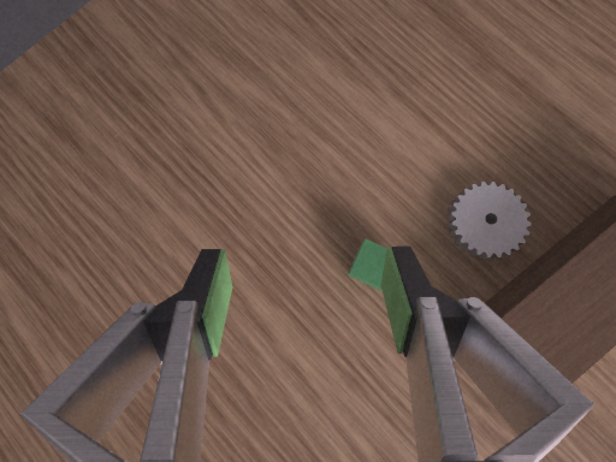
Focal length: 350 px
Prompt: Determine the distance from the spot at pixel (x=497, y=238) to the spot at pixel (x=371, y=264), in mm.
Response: 92

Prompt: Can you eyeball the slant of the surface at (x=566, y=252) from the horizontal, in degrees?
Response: 90

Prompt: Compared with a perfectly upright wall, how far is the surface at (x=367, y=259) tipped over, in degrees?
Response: 90

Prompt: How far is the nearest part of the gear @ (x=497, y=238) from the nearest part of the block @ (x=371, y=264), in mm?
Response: 44

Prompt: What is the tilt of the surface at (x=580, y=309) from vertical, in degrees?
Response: 90

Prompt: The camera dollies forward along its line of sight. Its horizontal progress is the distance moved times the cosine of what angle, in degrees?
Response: 79

